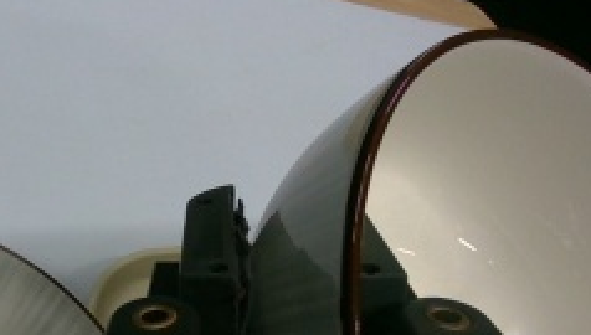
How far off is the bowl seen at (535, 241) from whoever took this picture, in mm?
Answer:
183 millimeters from the camera.
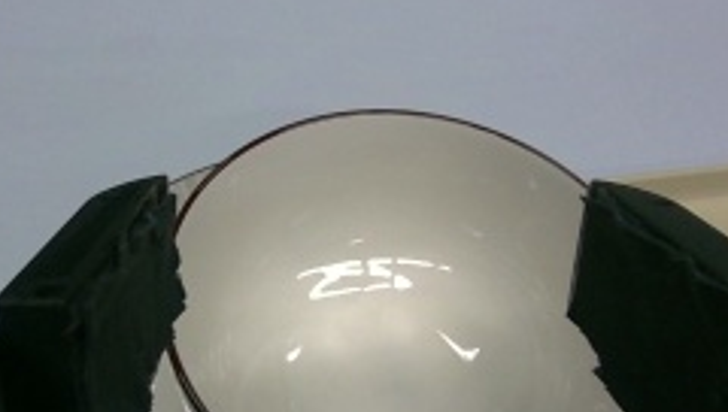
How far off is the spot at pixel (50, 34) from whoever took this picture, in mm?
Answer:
315 millimeters from the camera.
